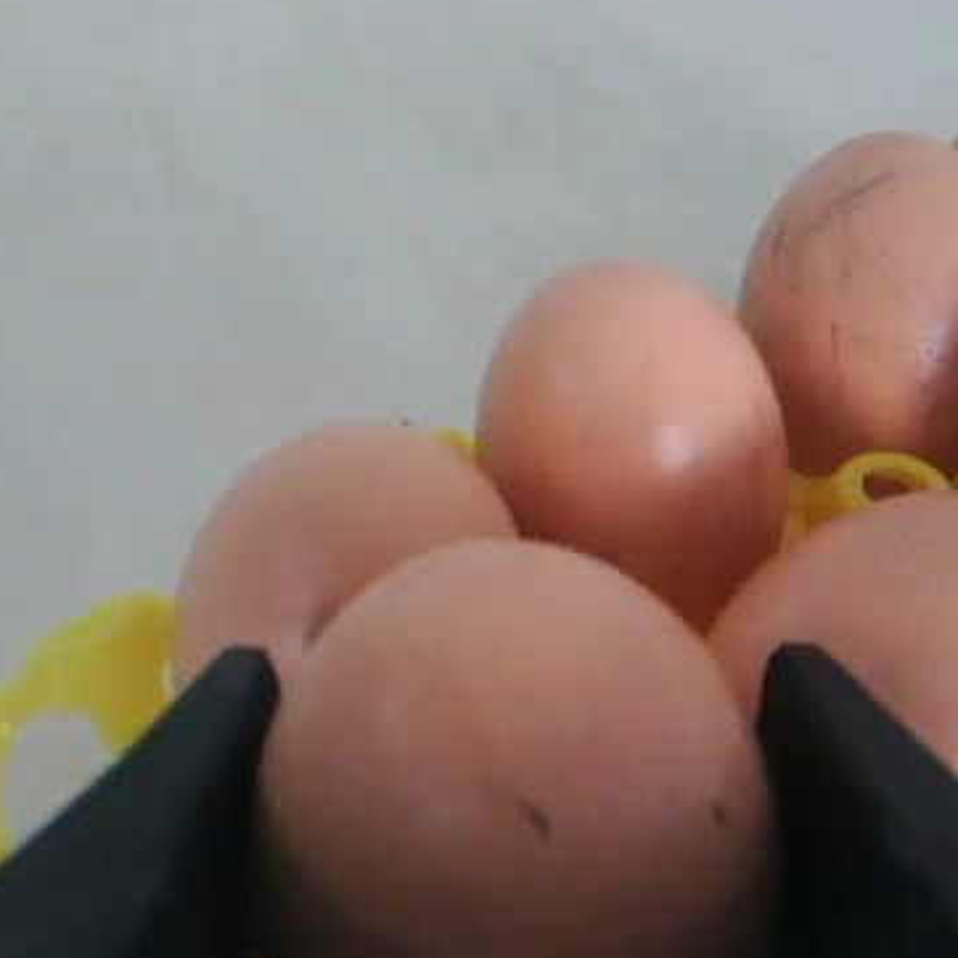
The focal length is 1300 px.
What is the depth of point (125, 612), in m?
0.17
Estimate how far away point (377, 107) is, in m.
0.34
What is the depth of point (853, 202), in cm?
19.1
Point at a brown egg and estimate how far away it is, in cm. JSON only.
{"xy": [522, 871], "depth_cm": 8.8}
